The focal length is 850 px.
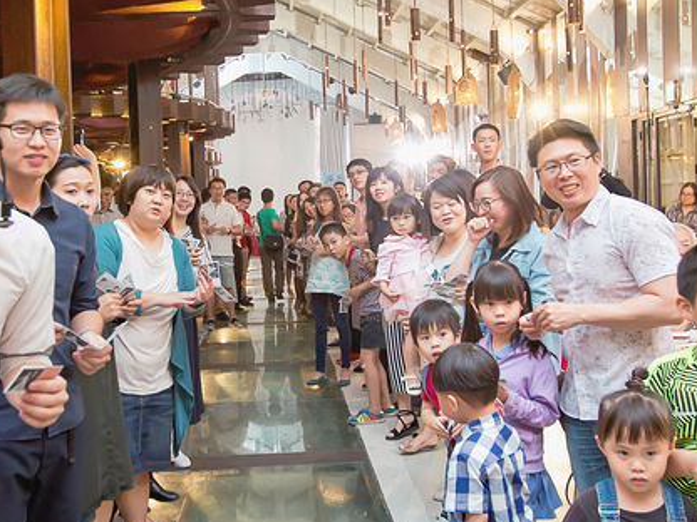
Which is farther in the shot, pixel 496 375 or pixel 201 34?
pixel 201 34

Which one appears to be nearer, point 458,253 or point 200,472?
point 458,253

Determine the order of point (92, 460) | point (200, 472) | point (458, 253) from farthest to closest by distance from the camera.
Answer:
point (200, 472) > point (458, 253) > point (92, 460)

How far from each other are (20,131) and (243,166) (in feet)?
85.2

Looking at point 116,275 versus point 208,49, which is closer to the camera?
point 116,275

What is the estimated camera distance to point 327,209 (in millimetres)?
7590

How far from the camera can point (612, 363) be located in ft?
8.16

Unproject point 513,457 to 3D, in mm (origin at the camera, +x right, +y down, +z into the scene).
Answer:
(461, 548, 2329)

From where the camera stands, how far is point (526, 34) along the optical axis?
55.2ft

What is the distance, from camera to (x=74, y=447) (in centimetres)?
241

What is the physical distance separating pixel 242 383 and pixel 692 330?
4.46 meters

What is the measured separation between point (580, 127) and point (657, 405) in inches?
41.8

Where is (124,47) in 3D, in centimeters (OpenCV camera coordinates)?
(-191, -182, 744)

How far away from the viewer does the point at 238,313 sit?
12493mm

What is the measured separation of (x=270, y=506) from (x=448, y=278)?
1546mm

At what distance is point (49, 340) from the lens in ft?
6.29

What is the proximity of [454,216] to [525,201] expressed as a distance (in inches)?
23.7

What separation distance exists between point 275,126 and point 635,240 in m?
26.0

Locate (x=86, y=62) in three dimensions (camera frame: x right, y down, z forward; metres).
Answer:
(-2.43, -1.84, 8.08)

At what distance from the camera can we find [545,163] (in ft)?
8.37

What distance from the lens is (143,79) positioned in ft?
26.5

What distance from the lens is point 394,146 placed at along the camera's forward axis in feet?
80.3

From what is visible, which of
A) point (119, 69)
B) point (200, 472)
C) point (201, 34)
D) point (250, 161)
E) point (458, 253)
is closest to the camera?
point (458, 253)
